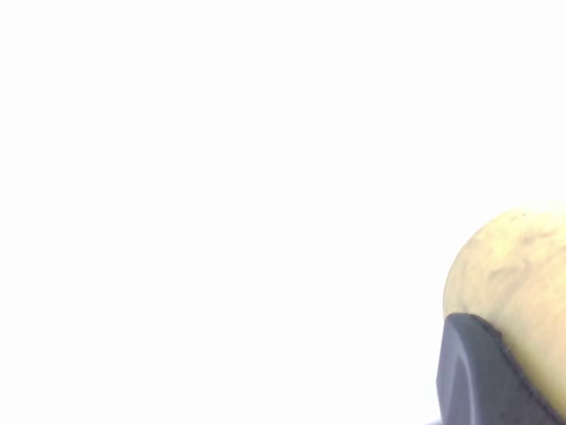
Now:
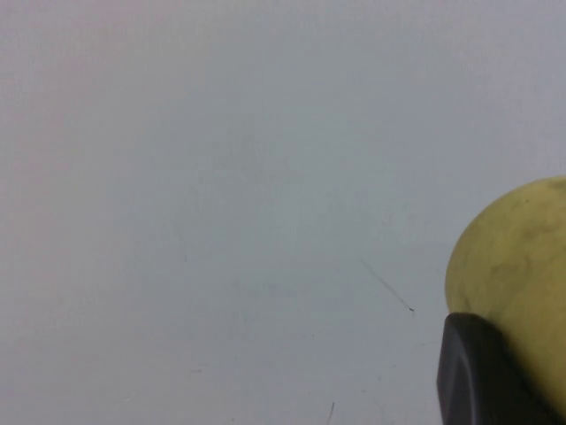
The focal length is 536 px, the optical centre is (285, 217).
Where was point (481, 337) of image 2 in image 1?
on the gripper
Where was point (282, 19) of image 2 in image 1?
out of view
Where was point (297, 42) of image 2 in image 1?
out of view
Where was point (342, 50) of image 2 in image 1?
out of view
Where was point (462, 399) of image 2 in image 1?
on the gripper
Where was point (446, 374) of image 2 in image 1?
on the gripper
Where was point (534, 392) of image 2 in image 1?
on the gripper
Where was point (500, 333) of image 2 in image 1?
on the gripper
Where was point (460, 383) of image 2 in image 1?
on the gripper
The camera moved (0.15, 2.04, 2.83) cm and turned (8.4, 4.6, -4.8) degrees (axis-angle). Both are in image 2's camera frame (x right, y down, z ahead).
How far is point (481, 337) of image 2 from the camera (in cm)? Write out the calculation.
Match in image 1: it moves with the camera, so can't triangulate
Depth: about 10.0 cm
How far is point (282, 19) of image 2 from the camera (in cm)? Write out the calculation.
Match in image 1: out of view, so can't triangulate
Depth: about 33.6 cm
